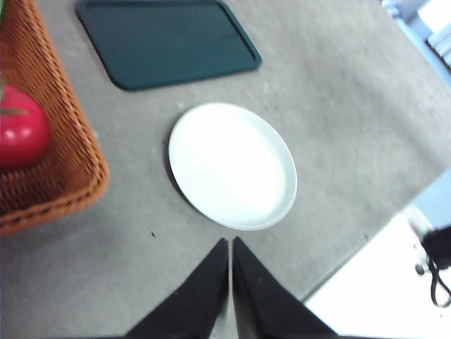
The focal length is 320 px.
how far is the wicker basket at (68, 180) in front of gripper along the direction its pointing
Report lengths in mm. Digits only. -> 192
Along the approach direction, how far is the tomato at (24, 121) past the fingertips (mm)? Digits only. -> 162
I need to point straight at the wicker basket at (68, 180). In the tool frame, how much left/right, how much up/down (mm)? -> left: 163, down: 51
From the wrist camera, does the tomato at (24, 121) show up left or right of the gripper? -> left
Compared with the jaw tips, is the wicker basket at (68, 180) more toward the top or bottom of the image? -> top
